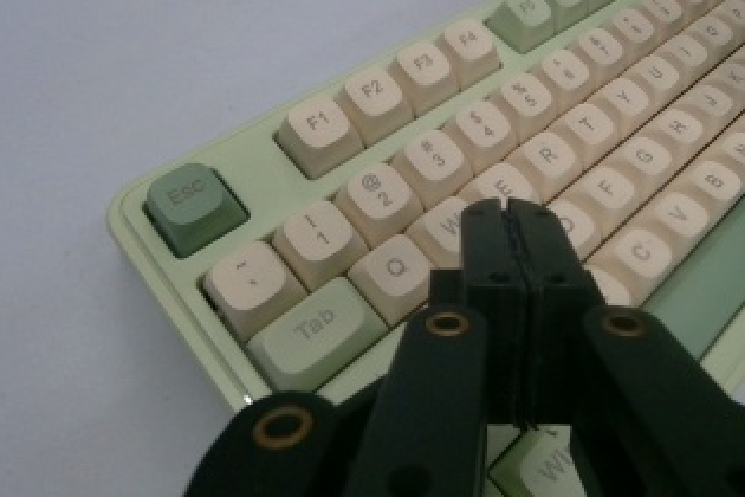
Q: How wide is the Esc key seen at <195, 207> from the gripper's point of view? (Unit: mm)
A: 20 millimetres
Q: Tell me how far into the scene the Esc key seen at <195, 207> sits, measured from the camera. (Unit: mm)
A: 123 millimetres
